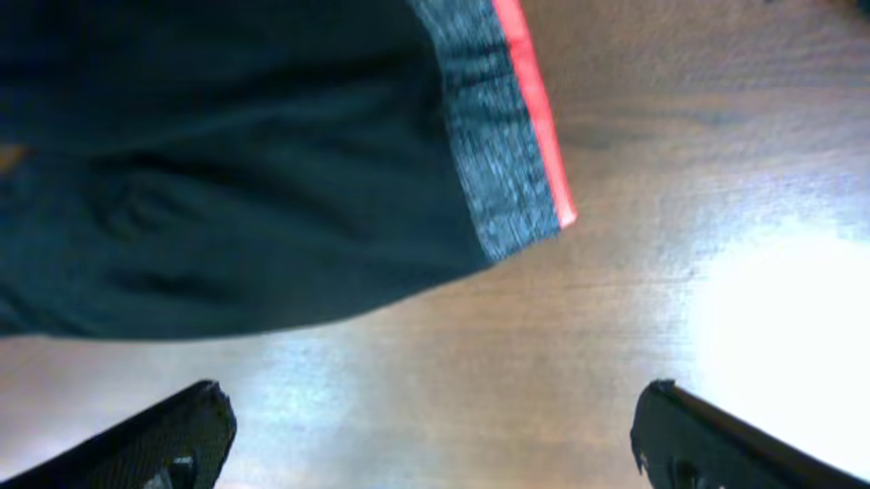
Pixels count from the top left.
Dragging the dark garment located at (286,169) to the left in the image: toward the centre or away from the centre?
A) toward the centre
B) away from the centre
Answer: B
If the dark garment located at (286,169) were slid sideways to the nearer side edge of the photo, which edge would it reach, left or right?
A) right
B) left
Answer: B
